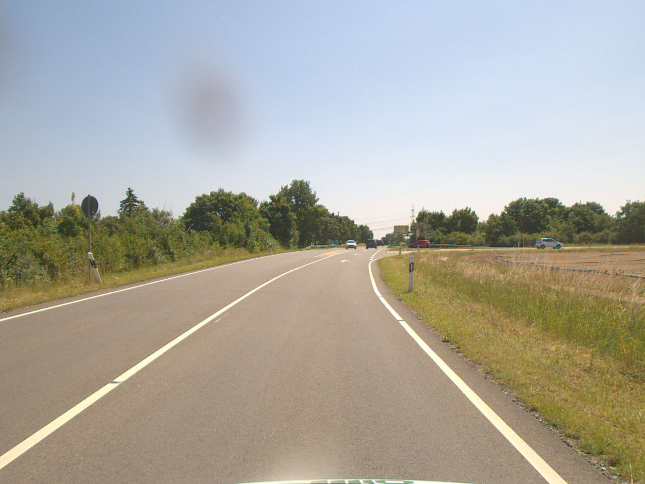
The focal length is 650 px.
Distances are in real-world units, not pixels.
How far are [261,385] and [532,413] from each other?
2737 mm

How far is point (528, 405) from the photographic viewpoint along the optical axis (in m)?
6.28

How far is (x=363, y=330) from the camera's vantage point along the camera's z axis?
1110 centimetres

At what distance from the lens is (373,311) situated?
14028 millimetres

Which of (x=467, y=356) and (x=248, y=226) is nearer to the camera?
(x=467, y=356)

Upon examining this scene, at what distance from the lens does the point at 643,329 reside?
8.95m

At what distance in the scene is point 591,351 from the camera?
884 cm

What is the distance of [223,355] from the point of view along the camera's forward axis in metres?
8.58

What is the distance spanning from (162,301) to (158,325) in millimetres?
4704

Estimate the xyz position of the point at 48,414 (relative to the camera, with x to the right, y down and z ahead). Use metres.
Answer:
(-2.39, 1.43, 5.70)

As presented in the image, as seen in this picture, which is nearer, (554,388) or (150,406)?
(150,406)

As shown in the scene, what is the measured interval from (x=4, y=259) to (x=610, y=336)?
17.0m

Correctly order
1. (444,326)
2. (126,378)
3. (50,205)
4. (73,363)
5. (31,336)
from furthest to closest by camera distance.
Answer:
(50,205)
(444,326)
(31,336)
(73,363)
(126,378)

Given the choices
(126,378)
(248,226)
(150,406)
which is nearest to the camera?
(150,406)

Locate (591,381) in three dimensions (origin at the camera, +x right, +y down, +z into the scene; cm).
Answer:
(311, 153, 751)

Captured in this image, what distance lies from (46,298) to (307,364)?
34.8ft

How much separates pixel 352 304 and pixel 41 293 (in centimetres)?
912

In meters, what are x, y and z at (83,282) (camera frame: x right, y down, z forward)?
(-8.15, 1.33, 22.25)

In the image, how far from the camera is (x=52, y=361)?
26.6 ft

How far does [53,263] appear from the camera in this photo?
22681mm

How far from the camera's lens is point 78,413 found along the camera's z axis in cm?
569

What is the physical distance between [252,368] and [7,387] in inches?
103

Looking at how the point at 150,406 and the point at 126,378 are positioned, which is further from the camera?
the point at 126,378
